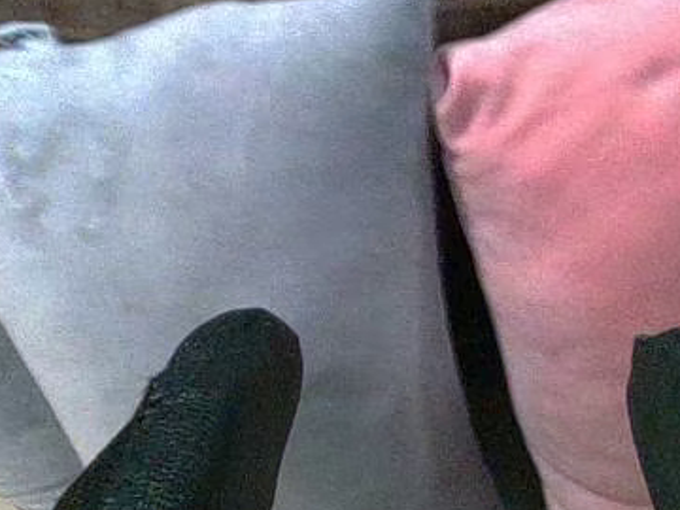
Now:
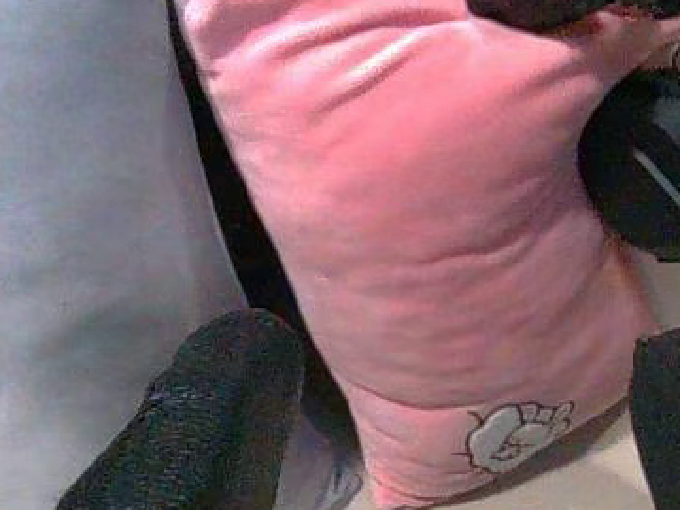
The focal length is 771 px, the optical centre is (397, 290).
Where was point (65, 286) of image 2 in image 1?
[309, 344]
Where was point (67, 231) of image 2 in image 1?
[319, 295]
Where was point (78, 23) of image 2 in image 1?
[355, 114]
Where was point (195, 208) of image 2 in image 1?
[428, 284]
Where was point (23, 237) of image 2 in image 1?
[283, 297]
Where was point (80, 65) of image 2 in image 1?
[351, 150]
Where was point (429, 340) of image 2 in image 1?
hidden
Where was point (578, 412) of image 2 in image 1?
out of view
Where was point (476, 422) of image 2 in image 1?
out of view
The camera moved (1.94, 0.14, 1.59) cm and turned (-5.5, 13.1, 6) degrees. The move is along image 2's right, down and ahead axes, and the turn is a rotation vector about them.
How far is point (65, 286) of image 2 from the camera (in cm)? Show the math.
In image 1: (309, 344)
Lens distortion: small
With the camera's turn undone = (309, 344) rotated by (5.5, -13.1, -6) degrees = (126, 290)
Parallax in x = 126 − 65 = 61 px
Pixels from centre = 126 − 397 = -271 px
Depth = (focal length × move right − pixels from centre × move ahead) ÷ parallax = (771 × 1.94 − (-271) × 1.59) ÷ 61 = (1495.74 − (-430.89)) ÷ 61 = 1926.63 ÷ 61 = 31.6 cm
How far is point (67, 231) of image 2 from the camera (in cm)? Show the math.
In image 1: (319, 295)
Lens distortion: small
With the camera's turn undone = (319, 295) rotated by (5.5, -13.1, -6) degrees = (130, 237)
Parallax in x = 130 − 67 = 63 px
Pixels from centre = 130 − 397 = -267 px
Depth = (focal length × move right − pixels from centre × move ahead) ÷ parallax = (771 × 1.94 − (-267) × 1.59) ÷ 63 = (1495.74 − (-424.53)) ÷ 63 = 1920.27 ÷ 63 = 30.5 cm
